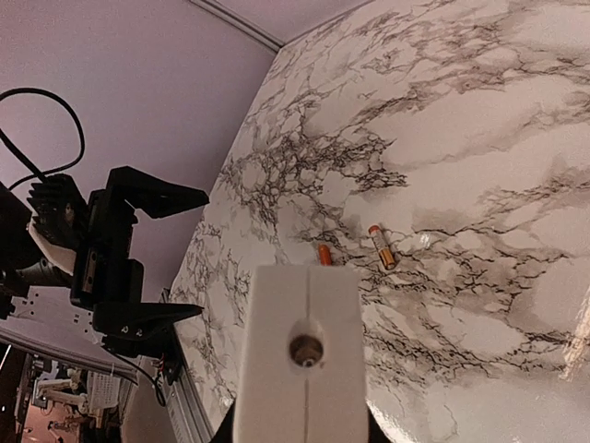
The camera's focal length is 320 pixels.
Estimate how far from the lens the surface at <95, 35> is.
58.5 cm

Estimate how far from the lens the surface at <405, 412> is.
18.7 cm

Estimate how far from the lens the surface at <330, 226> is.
33.4 cm

